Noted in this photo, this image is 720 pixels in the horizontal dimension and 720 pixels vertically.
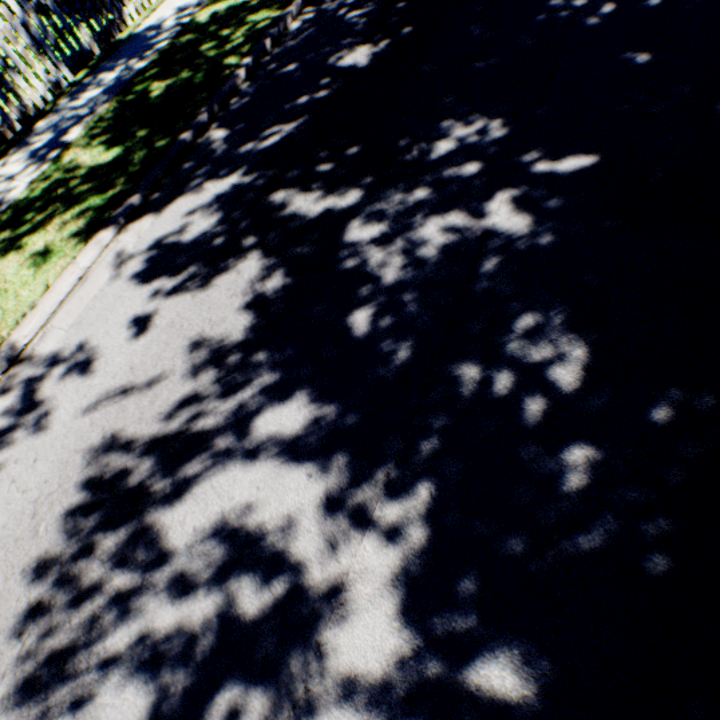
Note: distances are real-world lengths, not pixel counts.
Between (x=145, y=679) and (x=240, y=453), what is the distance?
5.37ft

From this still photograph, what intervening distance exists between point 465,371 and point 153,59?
25.4 feet

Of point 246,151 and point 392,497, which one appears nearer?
point 392,497

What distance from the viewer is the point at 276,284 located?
4.46 m

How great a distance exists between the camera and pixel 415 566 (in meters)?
2.99

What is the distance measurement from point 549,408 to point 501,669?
5.73ft

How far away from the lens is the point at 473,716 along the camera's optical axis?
2.57 meters

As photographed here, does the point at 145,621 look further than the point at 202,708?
Yes

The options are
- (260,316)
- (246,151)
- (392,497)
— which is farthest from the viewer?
(246,151)

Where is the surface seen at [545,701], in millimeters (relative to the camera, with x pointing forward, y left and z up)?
(2521, -1087, -1998)

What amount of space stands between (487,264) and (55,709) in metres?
4.83

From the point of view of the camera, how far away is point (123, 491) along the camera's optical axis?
377cm

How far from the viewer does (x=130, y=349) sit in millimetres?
4509

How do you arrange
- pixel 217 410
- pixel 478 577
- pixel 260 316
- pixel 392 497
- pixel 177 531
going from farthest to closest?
pixel 260 316, pixel 217 410, pixel 177 531, pixel 392 497, pixel 478 577

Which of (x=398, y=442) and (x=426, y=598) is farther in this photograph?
(x=398, y=442)

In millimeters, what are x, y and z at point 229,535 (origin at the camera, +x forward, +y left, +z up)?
(3384, 1011, -1369)

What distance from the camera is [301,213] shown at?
16.0 feet

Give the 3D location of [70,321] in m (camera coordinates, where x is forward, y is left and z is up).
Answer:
(4.91, 3.28, 0.44)

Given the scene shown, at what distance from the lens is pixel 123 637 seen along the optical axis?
322cm

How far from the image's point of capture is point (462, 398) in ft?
11.4

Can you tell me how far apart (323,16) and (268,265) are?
5152mm

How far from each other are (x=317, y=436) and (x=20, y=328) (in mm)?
3808

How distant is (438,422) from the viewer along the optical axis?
342cm
